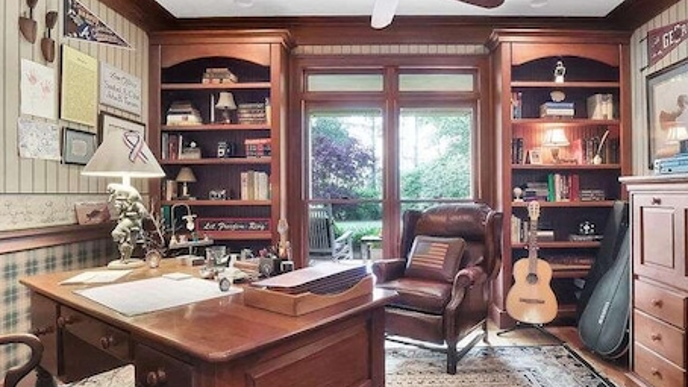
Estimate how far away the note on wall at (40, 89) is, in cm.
237.5
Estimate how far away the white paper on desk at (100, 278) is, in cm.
172.9
